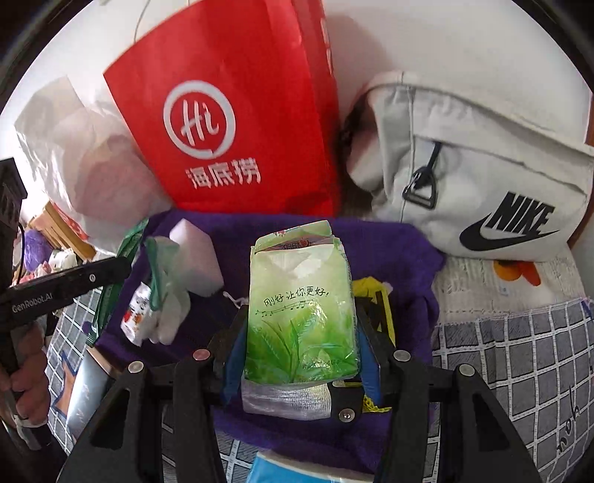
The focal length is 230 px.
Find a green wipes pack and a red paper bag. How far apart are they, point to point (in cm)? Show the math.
Green wipes pack: pixel (302, 321), depth ≈ 10.0 cm
Red paper bag: pixel (225, 96), depth ≈ 15.2 cm
Difference in the image plane ≈ 17.4 cm
Depth difference = 15.2 - 10.0 = 5.2 cm
Total distance = √(difference in the image plane² + depth difference²) = √(17.4² + 5.2²) = 18.2 cm
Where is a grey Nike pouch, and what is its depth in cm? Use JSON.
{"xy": [448, 161], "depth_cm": 15.5}
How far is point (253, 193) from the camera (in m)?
0.23
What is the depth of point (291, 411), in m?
0.14
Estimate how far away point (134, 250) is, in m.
0.15
